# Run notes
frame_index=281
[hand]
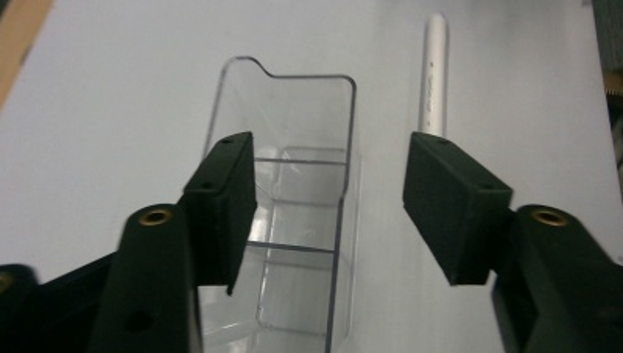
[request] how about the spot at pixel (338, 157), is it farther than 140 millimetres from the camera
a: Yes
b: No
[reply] a
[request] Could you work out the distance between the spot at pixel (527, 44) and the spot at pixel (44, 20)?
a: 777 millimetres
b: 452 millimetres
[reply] b
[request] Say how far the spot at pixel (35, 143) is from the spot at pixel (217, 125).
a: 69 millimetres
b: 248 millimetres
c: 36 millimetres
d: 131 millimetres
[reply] b
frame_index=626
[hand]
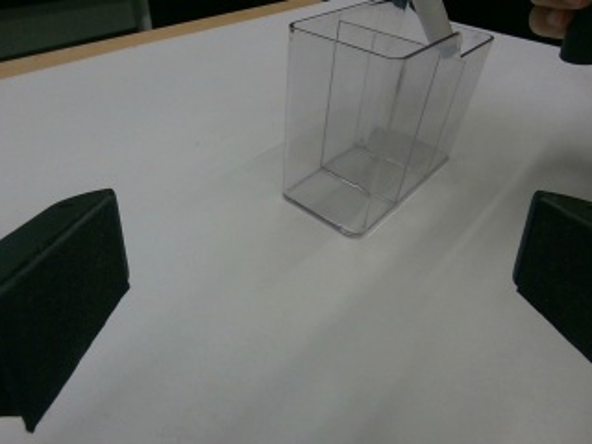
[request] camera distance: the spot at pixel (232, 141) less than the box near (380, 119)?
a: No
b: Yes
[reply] a
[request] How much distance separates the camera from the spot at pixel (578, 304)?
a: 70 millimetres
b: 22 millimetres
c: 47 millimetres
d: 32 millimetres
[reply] a
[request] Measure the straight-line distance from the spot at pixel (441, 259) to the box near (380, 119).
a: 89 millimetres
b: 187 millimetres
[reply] a
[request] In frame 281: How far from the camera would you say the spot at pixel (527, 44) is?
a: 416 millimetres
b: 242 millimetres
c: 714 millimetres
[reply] b
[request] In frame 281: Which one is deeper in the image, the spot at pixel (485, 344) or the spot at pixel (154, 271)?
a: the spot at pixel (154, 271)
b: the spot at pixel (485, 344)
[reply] b
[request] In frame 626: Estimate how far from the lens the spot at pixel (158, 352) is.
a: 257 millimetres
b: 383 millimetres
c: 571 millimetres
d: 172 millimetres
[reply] d
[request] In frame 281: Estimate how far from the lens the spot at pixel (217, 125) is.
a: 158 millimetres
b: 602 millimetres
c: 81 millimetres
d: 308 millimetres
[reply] a
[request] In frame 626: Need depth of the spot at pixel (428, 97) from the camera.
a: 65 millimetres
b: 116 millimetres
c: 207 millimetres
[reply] c
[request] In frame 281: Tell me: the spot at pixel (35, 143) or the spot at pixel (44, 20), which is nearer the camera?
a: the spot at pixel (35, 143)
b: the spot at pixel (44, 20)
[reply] a
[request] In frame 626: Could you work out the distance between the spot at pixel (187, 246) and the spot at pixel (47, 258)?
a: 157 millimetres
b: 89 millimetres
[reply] a
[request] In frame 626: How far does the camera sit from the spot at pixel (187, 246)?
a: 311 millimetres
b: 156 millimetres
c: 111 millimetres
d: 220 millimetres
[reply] d
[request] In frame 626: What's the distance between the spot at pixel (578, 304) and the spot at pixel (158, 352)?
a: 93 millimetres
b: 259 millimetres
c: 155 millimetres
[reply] c
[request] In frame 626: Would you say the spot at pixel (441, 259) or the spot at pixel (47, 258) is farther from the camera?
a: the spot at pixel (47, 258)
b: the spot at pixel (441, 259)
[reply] b
